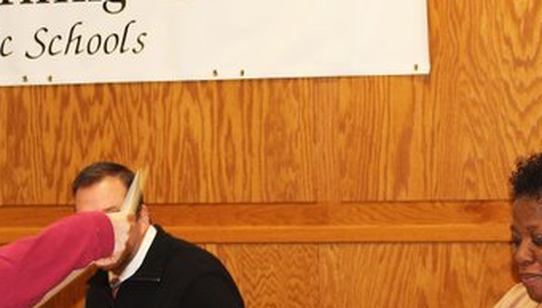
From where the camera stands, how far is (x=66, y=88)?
5326mm

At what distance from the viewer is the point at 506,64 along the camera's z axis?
16.1ft

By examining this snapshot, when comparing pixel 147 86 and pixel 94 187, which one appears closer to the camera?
pixel 94 187

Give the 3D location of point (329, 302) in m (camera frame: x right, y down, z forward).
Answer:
(0.25, 0.63, 5.10)

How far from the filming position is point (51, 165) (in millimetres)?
5343

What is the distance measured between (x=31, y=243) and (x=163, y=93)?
10.8 ft

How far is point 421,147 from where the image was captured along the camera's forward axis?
5.00m

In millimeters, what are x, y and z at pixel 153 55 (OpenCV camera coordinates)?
(-502, -423, 5220)

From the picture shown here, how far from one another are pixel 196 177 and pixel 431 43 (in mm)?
1145

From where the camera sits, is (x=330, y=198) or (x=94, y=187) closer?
(x=94, y=187)

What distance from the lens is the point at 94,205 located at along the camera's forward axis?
4170 mm

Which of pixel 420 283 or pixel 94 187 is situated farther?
pixel 420 283

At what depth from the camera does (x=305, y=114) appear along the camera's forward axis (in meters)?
5.09

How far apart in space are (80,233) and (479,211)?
3.19 metres

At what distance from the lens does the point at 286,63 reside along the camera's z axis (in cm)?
509

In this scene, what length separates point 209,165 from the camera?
5196 mm

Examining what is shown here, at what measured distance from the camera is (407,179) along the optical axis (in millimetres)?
5012

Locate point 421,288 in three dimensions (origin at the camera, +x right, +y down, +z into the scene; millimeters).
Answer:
(626, 556, 5003)

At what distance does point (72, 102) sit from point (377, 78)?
1.34 meters

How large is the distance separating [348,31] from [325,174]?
604mm

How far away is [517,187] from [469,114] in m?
1.59
